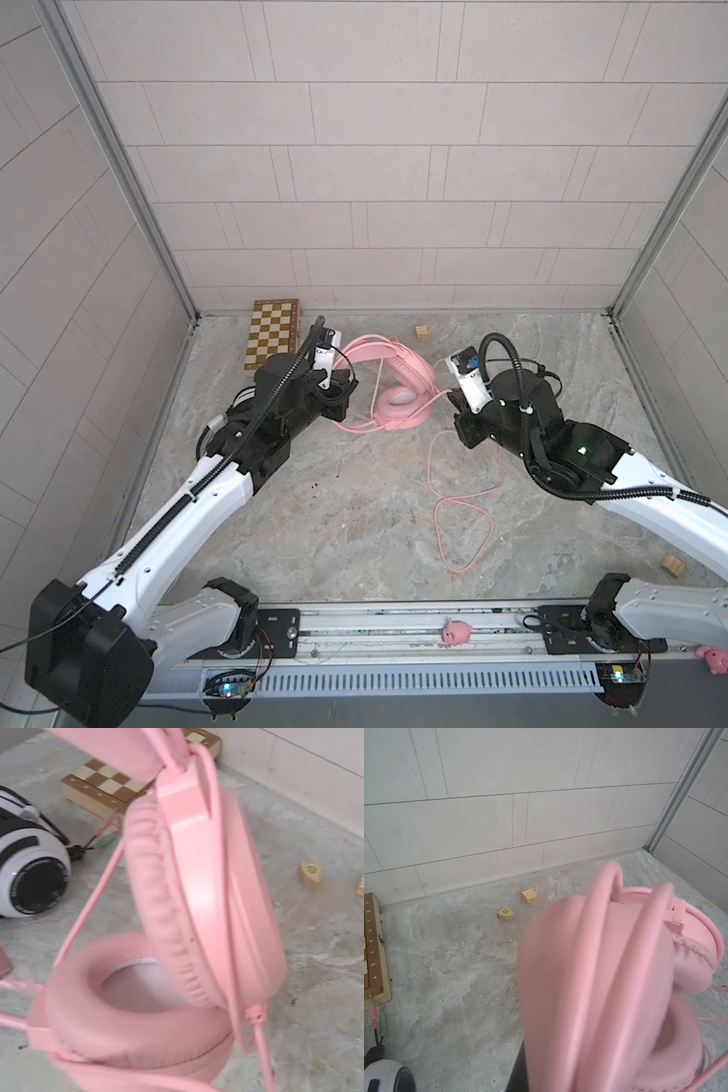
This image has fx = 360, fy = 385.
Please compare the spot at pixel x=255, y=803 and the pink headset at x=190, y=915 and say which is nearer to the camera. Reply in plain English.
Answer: In the depth comparison of the spot at pixel x=255, y=803 and the pink headset at x=190, y=915, the closer one is the pink headset at x=190, y=915.
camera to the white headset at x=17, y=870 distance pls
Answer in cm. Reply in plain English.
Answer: Seen from the camera, the white headset at x=17, y=870 lies at a depth of 39.5 cm.
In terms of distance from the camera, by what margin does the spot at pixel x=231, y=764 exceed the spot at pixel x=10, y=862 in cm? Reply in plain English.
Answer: The camera's distance to the spot at pixel x=231, y=764 is greater than its distance to the spot at pixel x=10, y=862 by 26.1 cm.
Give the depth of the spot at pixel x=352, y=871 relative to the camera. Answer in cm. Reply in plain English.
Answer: In camera coordinates, the spot at pixel x=352, y=871 has a depth of 49.0 cm.
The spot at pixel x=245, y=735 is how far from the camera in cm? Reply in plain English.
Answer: The depth at the spot at pixel x=245, y=735 is 60.2 cm.
